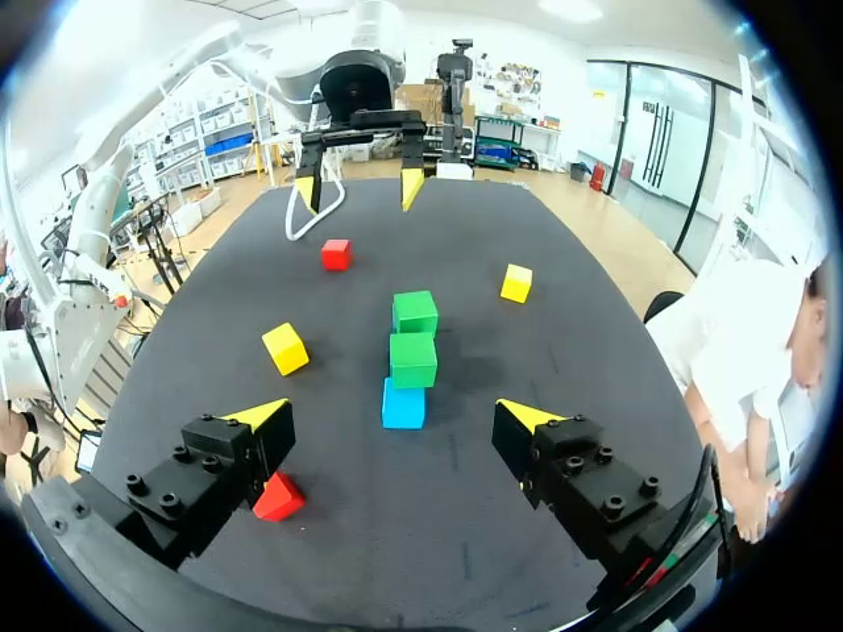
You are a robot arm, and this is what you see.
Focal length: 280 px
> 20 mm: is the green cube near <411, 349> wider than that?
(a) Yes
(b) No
(a) Yes
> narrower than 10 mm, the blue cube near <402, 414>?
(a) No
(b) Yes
(a) No
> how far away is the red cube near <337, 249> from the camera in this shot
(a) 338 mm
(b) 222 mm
(a) 338 mm
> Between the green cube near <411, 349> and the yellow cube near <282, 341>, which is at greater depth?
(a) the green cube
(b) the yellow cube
(b) the yellow cube
